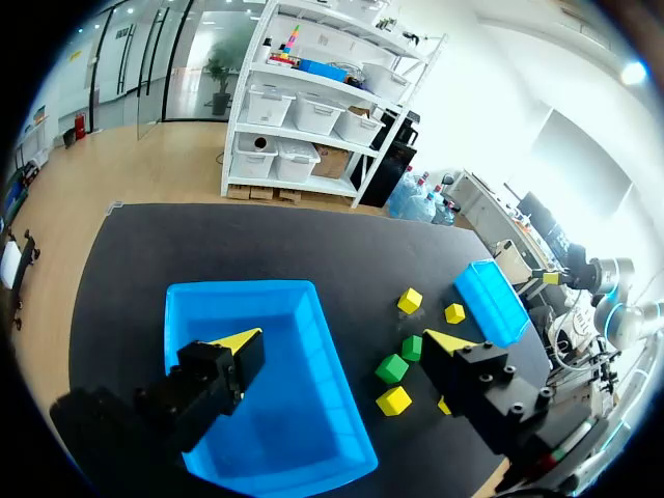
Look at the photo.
The point at (433, 148) appears at a camera distance of 2377 millimetres.
As the crow flies, the point at (520, 245) to the point at (467, 295) is 2824 millimetres.
The distance between the lens and the point at (269, 108) is 1080 millimetres.
The estimated depth of the point at (520, 245) from the camera is 2273 millimetres.
The point at (322, 81) lies at roughly 1033 millimetres from the camera.
The range from the camera to the point at (322, 342) is 222 millimetres.
The distance separating the point at (222, 229) and the point at (269, 108) is roughly 1162 millimetres.
